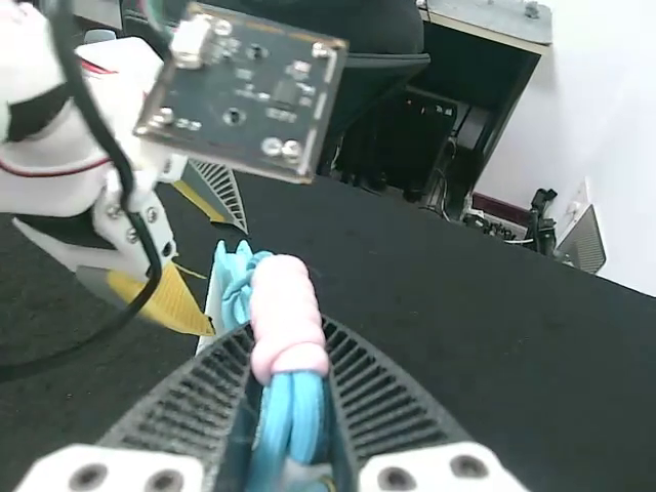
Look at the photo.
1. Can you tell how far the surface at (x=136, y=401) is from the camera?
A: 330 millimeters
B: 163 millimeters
A
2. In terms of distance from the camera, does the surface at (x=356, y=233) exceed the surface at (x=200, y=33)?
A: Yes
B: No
A
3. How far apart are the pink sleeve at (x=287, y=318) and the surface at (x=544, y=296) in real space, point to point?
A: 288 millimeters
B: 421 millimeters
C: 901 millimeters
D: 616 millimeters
B
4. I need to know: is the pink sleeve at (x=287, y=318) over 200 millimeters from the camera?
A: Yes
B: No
B
